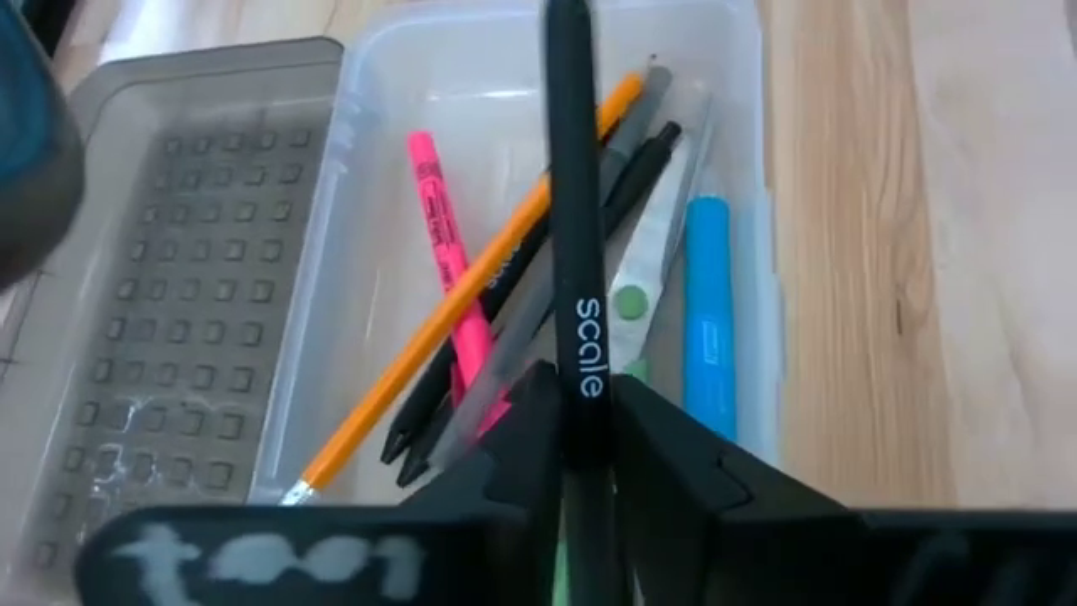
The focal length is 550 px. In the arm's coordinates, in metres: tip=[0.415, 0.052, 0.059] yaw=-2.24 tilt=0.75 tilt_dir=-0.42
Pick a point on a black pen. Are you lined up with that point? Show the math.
Black pen: pixel (572, 219)
Spot straight below the gripper: (592, 403)
Error right in the picture ≈ 0.001 m
Error up in the picture ≈ 0.028 m
Picture right, in the arm's axes = (cos(yaw), sin(yaw)) = (cos(-2.24), sin(-2.24)) = (-0.620, -0.784)
Picture up, in the arm's axes = (-sin(yaw), cos(yaw)) = (0.784, -0.620)
Move = error right · picture right + error up · picture up = 0.001 · (-0.620, -0.784) + 0.028 · (0.784, -0.620) = (0.021, -0.018) m
Target = tip + move = (0.415, 0.052) + (0.021, -0.018) = (0.436, 0.034) m
Distance to move = √(0.021² + (-0.018)²) = 0.028 m
Lined up (within 0.02 m)? 0.028 ≥ 0.02, so no
